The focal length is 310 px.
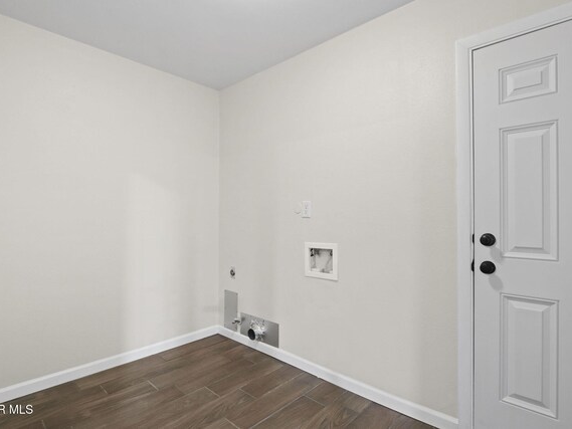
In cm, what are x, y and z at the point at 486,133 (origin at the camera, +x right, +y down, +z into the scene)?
(101, -41, 158)

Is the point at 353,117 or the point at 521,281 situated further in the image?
the point at 353,117

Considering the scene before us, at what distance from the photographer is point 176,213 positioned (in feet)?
9.33

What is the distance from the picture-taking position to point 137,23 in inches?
80.6

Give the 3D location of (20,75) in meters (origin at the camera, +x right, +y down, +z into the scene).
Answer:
(-1.74, -0.91, 2.03)

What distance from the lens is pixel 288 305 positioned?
251 cm

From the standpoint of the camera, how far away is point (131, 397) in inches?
79.2

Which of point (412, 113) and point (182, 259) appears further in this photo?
point (182, 259)

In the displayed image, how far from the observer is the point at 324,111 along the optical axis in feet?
7.42

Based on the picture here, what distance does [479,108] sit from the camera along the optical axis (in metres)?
1.60

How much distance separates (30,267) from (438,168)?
2.64m

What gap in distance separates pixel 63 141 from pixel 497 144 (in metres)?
2.72

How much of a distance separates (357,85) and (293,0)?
643 mm

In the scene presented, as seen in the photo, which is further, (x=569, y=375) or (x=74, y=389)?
(x=74, y=389)

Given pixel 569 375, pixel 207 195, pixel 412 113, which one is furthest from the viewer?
pixel 207 195

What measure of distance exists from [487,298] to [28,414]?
2663mm

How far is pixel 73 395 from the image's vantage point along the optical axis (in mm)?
2034

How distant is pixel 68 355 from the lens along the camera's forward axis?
2.22m

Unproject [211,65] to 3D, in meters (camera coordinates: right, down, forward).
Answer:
(-0.63, -1.27, 2.65)

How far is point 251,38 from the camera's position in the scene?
223 centimetres

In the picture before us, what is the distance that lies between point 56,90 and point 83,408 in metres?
2.11

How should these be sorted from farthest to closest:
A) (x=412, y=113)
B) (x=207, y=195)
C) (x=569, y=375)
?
(x=207, y=195) > (x=412, y=113) > (x=569, y=375)

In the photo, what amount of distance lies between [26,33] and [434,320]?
3134mm
